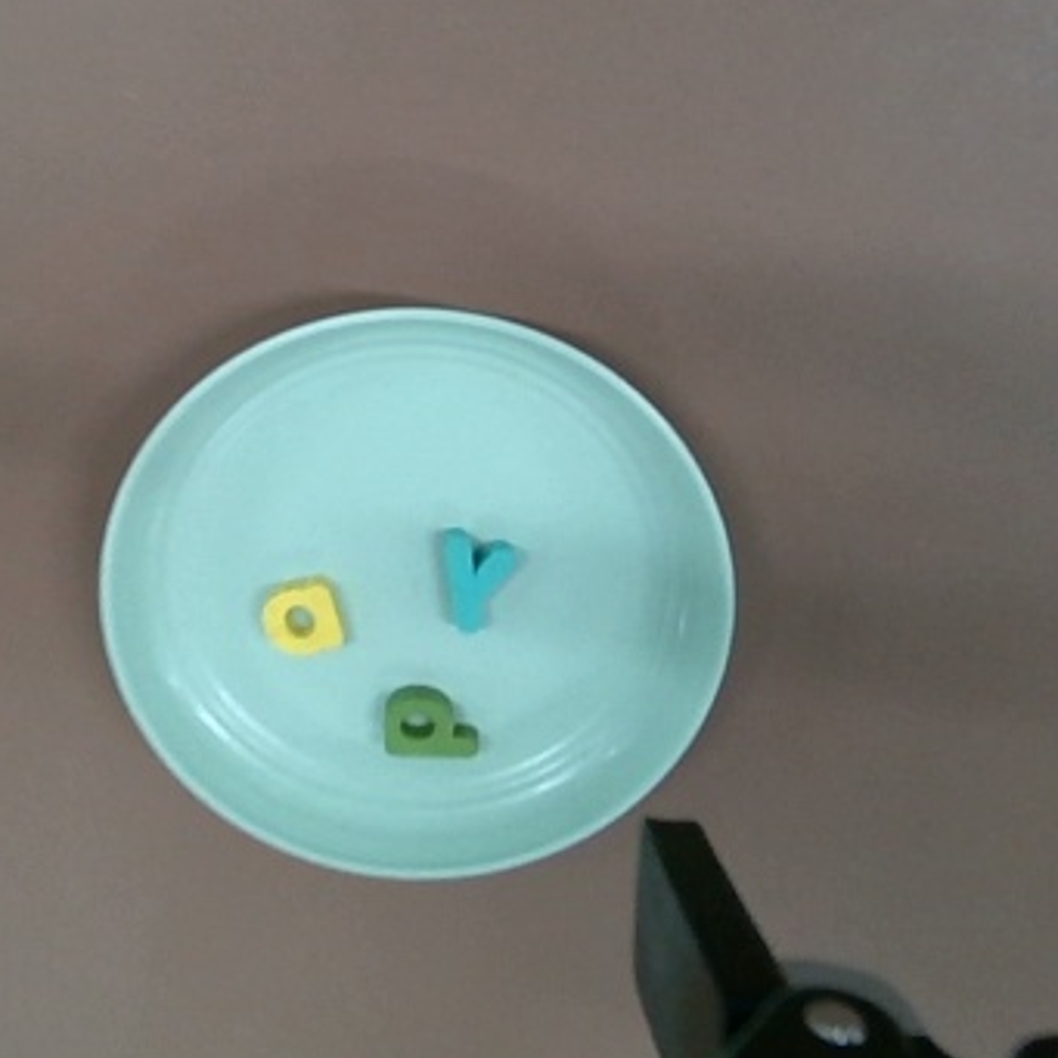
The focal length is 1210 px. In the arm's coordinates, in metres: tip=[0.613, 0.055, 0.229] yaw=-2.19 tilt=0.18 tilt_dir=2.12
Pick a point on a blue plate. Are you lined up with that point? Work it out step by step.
Blue plate: pixel (361, 435)
Where the gripper would land: (380, 402)
Offset right in the picture ≈ -0.006 m
Offset up in the picture ≈ -0.012 m
Picture right, in the arm's axes = (cos(yaw), sin(yaw)) = (cos(-2.19), sin(-2.19)) = (-0.580, -0.814)
Picture up, in the arm's axes = (-sin(yaw), cos(yaw)) = (0.814, -0.580)
Move = offset right * picture right + offset up * picture up = -0.006 * (-0.580, -0.814) + (-0.012) * (0.814, -0.580) = (-0.006, 0.012) m
Target = tip + move = (0.613, 0.055) + (-0.006, 0.012) = (0.607, 0.067) m
Distance to move = sqrt((-0.006)^2 + 0.012^2) = 0.013 m
Lined up (within 0.02 m)? 0.013 < 0.02, so yes
